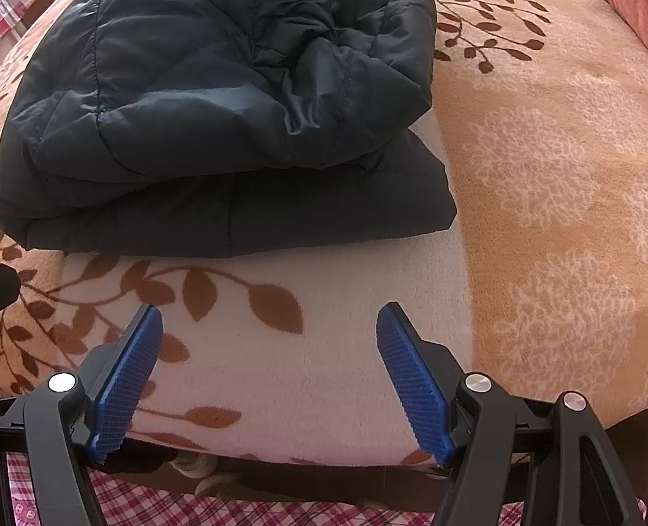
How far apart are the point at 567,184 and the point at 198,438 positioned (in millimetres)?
276

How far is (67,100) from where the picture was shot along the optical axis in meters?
0.135

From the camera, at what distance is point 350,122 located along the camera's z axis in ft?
0.397

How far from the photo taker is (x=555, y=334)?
173 mm

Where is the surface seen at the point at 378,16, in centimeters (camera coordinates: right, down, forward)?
(3.3, -12.4, 15.6)

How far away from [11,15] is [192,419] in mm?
1778

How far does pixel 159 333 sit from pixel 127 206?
0.102 m

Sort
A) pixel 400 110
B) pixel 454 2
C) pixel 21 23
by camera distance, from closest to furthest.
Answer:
pixel 400 110, pixel 454 2, pixel 21 23

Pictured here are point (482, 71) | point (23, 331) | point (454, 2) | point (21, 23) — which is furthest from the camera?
point (21, 23)

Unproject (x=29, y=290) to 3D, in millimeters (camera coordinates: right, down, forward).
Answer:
(-211, 27, 205)

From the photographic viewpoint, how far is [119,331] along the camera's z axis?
19.4 cm

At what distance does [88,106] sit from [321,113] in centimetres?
10.8

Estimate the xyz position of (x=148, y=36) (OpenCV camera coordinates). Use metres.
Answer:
(-0.081, -0.108, 0.136)

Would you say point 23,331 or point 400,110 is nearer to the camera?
point 400,110

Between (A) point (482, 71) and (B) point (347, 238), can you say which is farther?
(A) point (482, 71)

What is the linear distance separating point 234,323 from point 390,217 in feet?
0.319

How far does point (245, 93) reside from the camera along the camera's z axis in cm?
12.4

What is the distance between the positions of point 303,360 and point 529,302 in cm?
12.7

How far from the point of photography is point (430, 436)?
0.258 feet

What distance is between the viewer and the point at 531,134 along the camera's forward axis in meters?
0.225

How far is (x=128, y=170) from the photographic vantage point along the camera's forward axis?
0.137 metres

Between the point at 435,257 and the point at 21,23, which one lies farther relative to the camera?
the point at 21,23

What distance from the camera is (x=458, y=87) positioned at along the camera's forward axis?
247 mm
